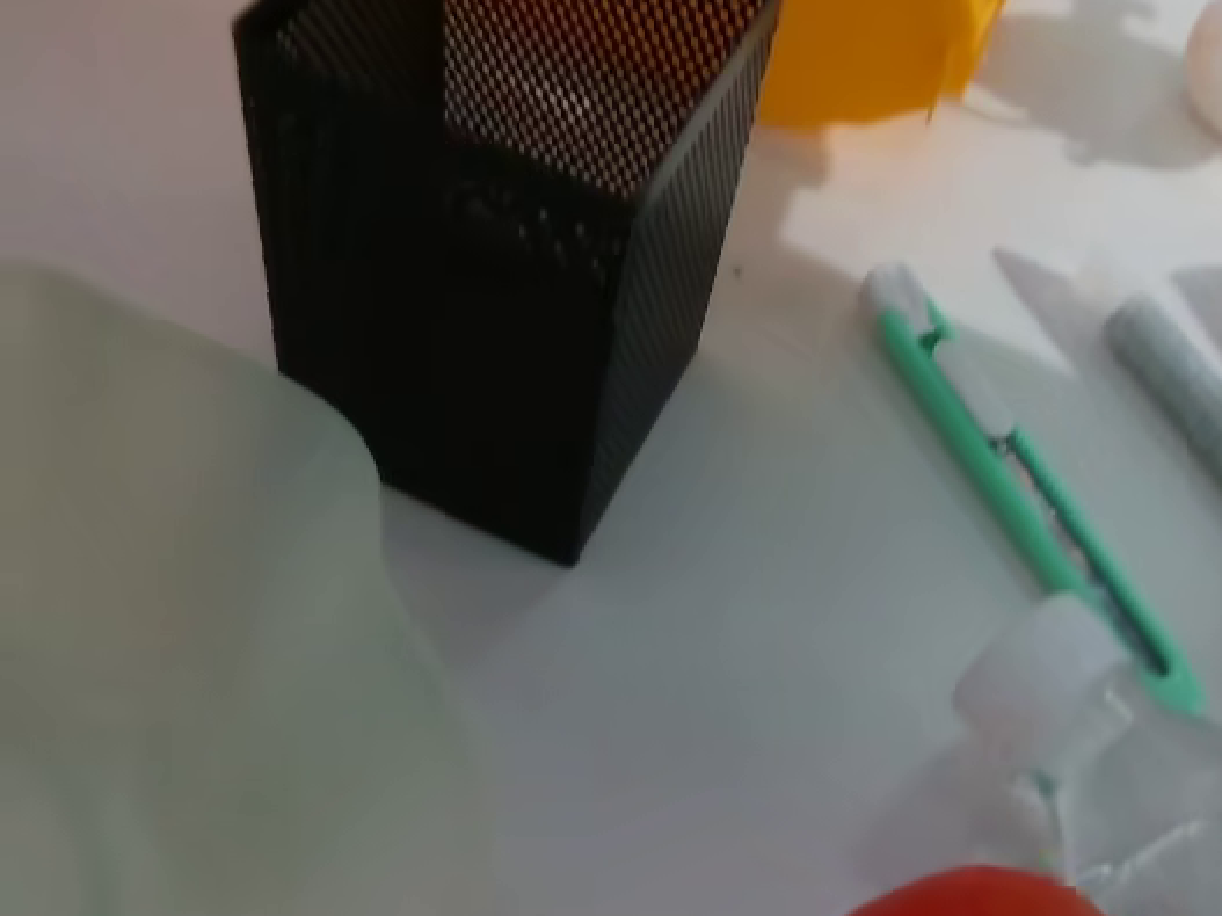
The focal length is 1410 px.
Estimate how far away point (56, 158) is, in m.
0.351
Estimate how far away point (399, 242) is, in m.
0.249
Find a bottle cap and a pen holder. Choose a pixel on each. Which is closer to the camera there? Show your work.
Bottle cap: at (1033, 680), depth ≈ 26.4 cm
Pen holder: at (502, 80), depth ≈ 30.7 cm
Depths: 26.4 < 30.7
Closer: bottle cap
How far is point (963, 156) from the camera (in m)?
0.407
